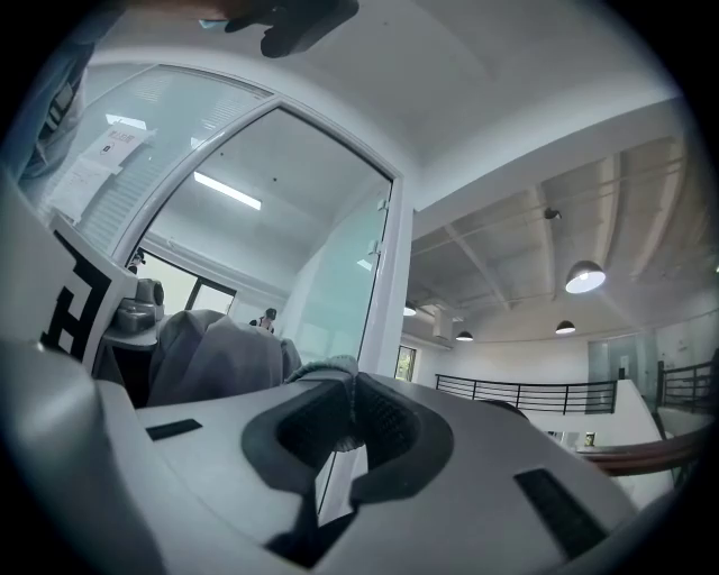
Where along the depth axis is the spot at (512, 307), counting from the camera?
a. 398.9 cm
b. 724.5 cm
a
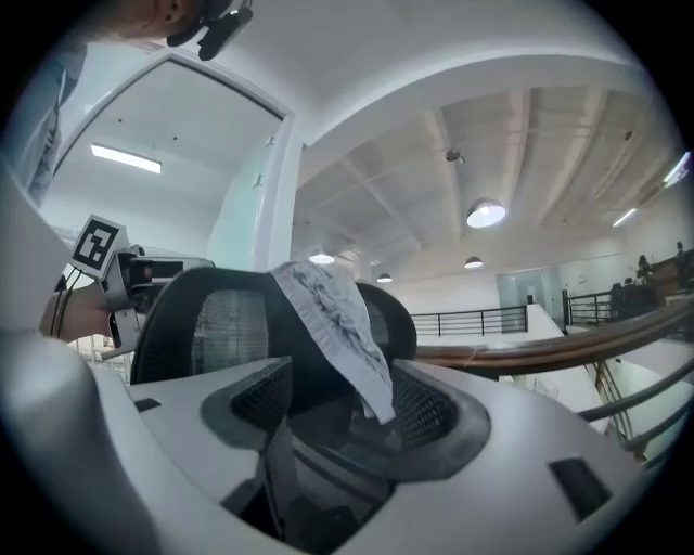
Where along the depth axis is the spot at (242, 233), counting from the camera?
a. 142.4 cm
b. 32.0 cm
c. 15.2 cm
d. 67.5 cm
d
